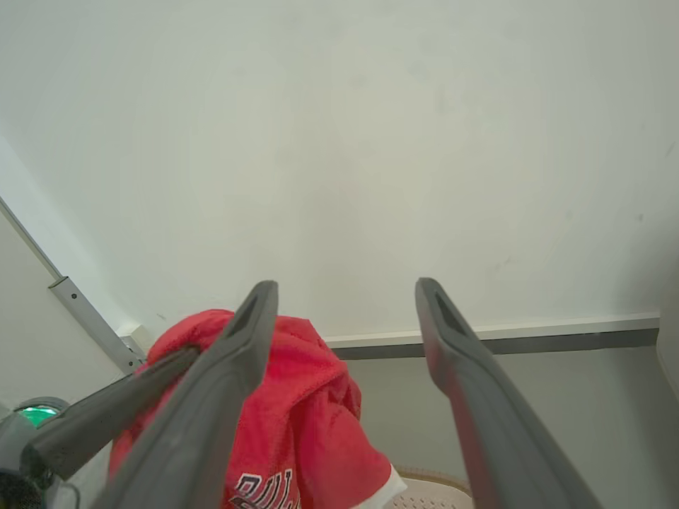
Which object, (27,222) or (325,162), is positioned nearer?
(325,162)

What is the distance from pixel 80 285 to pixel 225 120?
1.915 feet

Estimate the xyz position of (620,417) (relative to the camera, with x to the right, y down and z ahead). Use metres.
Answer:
(0.407, 0.235, 0.448)

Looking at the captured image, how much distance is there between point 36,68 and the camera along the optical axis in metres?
0.627

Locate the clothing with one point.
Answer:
[310,410]

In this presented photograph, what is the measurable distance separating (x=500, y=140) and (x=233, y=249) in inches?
20.04

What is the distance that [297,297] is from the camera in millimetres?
710

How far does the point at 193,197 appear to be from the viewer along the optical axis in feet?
2.176

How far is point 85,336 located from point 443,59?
90.0cm

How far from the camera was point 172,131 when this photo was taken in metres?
0.608

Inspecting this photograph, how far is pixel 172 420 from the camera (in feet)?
0.215

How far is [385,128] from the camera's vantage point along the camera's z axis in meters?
0.494

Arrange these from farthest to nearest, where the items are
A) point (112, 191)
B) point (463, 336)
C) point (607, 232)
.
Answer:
1. point (112, 191)
2. point (607, 232)
3. point (463, 336)

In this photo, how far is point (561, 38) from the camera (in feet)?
1.257

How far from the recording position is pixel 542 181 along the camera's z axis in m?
0.460

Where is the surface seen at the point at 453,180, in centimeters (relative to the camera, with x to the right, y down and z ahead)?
(16.6, -10.7, 49.9)

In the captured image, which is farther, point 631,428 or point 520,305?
point 520,305

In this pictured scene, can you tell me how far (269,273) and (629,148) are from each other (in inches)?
23.77
